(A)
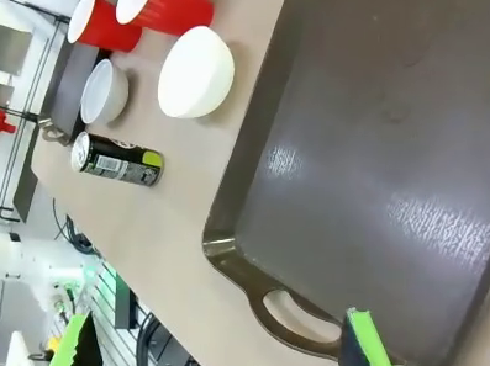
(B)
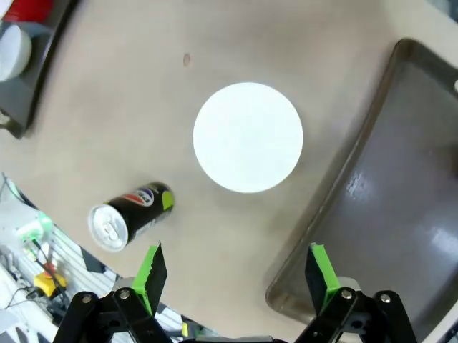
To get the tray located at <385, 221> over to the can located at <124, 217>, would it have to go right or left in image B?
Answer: left
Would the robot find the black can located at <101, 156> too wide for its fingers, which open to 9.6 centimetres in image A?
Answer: no
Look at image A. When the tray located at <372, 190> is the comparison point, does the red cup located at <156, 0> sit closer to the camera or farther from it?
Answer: farther
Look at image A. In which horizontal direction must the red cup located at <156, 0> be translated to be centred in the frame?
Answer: right
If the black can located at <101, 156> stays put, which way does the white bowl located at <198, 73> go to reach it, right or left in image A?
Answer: left
